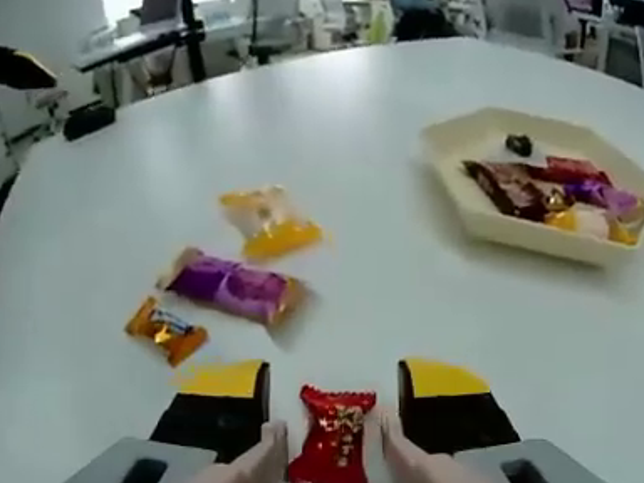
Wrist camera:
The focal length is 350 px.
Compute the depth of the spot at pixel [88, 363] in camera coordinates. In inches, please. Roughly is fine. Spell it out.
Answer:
Six inches.
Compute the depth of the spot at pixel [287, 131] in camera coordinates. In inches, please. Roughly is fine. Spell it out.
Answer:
Fifteen inches.
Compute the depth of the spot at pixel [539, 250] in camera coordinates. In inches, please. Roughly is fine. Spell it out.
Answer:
Seven inches.
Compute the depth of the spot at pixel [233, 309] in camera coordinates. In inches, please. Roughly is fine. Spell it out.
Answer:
Seven inches.
